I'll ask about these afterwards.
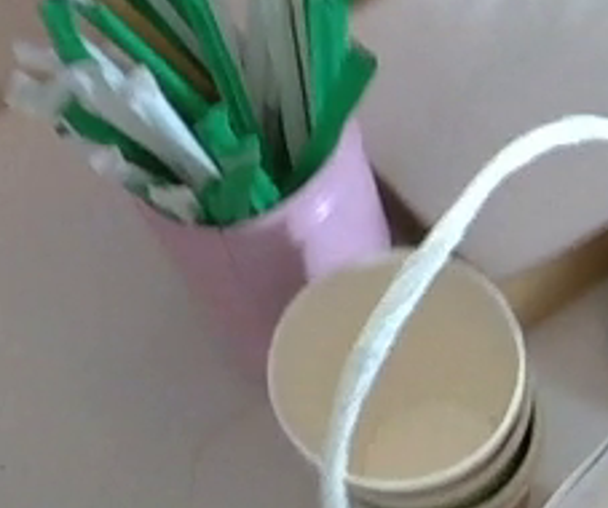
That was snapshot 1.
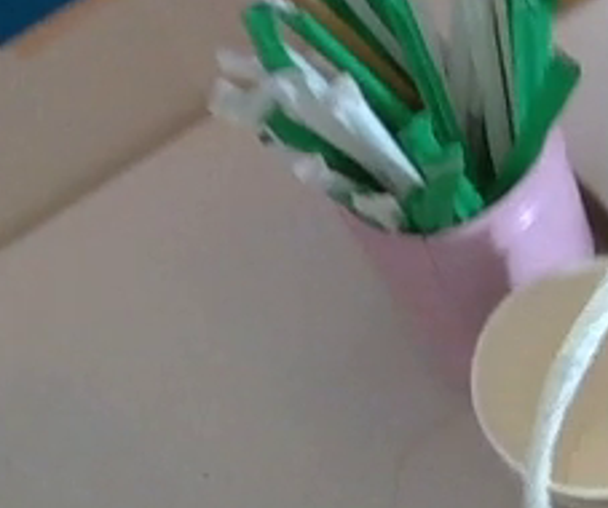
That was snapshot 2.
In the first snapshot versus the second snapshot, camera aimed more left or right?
Right
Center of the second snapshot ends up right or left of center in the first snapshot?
Left
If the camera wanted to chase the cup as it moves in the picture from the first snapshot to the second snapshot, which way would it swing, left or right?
Right
